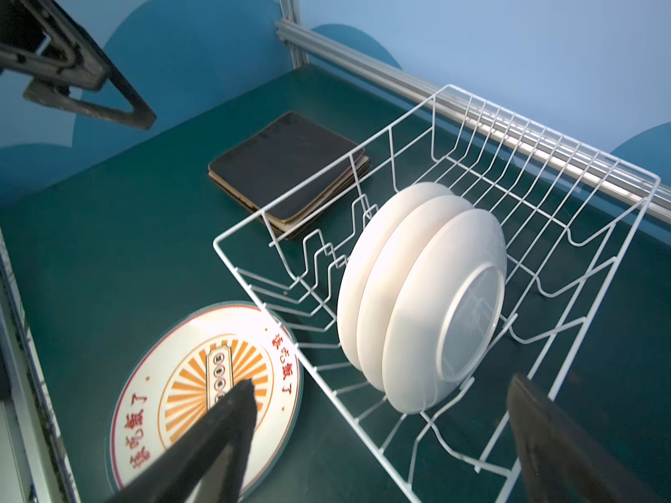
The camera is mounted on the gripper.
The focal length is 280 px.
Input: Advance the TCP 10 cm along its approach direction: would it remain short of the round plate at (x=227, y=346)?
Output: yes
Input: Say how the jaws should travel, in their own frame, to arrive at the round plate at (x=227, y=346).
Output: 18.7 cm to the left, 18.5 cm down and 19.3 cm forward
